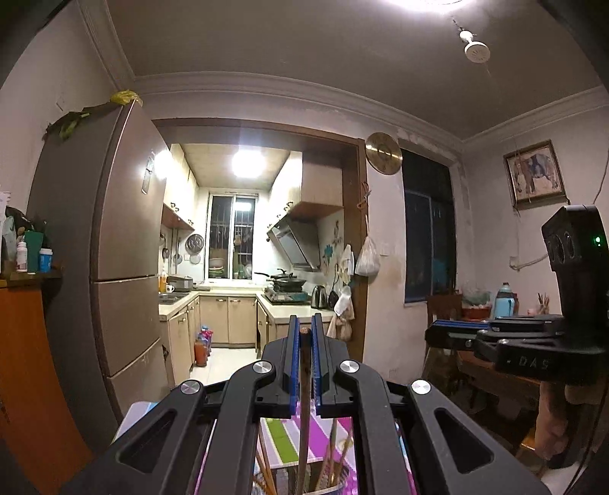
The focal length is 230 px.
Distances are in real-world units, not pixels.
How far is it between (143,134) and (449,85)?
1.96 metres

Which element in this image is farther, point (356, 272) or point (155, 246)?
point (356, 272)

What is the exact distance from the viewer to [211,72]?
1.18 meters

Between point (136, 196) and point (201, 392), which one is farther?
point (136, 196)

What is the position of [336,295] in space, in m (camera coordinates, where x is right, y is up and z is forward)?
(0.272, -0.299, 1.907)

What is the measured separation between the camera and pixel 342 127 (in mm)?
1537

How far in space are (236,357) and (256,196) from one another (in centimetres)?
239.0

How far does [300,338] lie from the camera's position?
10.9cm

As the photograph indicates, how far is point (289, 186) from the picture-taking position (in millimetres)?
2102

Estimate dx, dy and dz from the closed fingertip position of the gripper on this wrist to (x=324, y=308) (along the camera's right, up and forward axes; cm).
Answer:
(18.2, -39.5, 188.1)

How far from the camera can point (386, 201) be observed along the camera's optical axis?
1.62 m

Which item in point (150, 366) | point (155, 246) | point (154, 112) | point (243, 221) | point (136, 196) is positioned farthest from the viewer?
point (243, 221)

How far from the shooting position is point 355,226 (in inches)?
63.90

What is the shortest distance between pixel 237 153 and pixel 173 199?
2.738 feet

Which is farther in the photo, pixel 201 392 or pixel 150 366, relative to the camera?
pixel 150 366

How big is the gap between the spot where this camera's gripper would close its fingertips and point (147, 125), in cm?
108.0

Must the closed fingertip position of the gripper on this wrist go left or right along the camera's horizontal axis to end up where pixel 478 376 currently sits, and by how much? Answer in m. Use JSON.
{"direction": "right", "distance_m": 0.841}

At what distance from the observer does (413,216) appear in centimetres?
179.4

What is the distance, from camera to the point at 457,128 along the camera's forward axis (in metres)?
1.67

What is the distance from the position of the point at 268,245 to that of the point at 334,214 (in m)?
1.70

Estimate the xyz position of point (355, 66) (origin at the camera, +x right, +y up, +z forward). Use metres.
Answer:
(0.356, 1.317, 1.175)

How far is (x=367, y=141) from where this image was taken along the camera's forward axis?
1.57 meters

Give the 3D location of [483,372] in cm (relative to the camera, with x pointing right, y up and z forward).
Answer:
(84.3, -52.7, 75.7)

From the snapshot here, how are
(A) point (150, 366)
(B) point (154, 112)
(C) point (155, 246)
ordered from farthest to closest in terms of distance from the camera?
(B) point (154, 112)
(C) point (155, 246)
(A) point (150, 366)

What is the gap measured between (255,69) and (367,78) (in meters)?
0.80

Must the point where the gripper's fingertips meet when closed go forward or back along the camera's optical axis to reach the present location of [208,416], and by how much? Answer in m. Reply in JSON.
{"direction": "back", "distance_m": 0.070}

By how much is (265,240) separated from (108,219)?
2.97m
